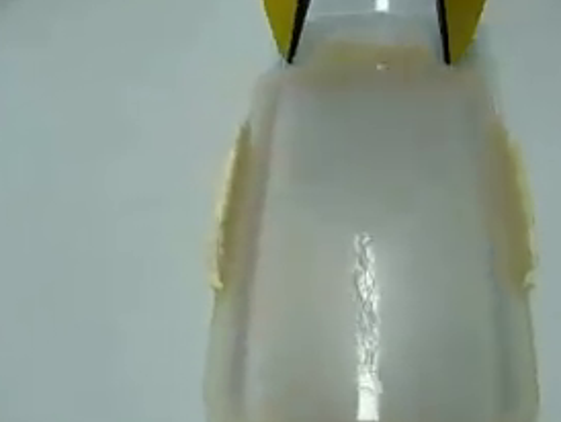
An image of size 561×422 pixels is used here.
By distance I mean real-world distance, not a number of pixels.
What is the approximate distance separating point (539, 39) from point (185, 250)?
0.734 ft

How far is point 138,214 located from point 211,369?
0.274 feet

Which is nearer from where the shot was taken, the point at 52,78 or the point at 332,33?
the point at 332,33

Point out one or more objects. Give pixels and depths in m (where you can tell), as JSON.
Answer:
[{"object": "white table", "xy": [35, 271], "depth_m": 0.196}, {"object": "clear plastic food container", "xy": [367, 271]}]

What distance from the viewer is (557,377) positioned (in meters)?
0.117

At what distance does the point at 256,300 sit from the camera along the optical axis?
159mm

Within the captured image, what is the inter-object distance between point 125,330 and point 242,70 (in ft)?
0.484

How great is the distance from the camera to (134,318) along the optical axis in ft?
0.551

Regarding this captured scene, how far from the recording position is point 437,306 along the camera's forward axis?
5.60 inches

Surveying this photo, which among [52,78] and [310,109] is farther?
[52,78]

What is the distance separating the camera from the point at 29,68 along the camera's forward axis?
32.0 cm

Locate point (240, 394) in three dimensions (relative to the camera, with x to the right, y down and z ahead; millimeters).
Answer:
(-16, 63, 142)

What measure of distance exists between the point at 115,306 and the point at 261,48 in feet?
0.525

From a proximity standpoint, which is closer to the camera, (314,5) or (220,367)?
(220,367)

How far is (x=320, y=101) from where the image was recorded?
0.679 feet

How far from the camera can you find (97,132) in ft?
0.780

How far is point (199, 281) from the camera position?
169 mm

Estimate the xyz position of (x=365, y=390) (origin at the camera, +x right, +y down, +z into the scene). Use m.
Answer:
(0.027, 0.059, 0.133)
